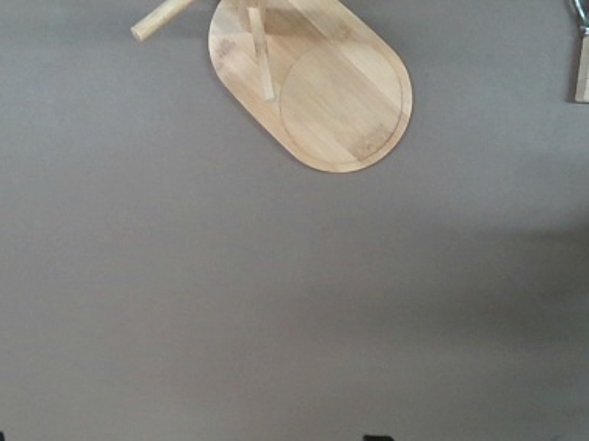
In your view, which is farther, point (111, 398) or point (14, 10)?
point (111, 398)

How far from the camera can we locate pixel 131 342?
2.047 ft

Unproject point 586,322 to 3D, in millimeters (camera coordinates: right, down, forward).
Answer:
(301, 107, 660)

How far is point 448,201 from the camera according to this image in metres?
0.632

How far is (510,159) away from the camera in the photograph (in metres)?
0.632

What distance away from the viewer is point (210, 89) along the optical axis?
59.9 cm

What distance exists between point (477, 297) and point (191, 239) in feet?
0.991

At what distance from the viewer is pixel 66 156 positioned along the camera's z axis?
0.594 m

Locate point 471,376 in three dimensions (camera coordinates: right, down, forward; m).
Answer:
(0.186, 0.166, 0.658)

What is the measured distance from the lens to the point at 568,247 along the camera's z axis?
0.648 metres

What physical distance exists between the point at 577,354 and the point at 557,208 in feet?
0.518

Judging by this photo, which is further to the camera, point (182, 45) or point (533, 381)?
point (533, 381)

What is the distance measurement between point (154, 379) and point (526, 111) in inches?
18.44

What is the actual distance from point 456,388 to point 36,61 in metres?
0.552

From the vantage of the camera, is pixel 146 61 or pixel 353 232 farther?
pixel 353 232

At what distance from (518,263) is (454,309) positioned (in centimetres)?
7.9

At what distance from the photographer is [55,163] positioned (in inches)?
23.38

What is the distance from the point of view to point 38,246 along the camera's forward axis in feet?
1.977

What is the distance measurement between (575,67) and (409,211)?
21.0cm

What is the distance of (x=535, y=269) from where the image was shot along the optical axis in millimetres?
648

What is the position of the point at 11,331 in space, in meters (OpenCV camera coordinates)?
(-0.303, 0.119, 0.612)
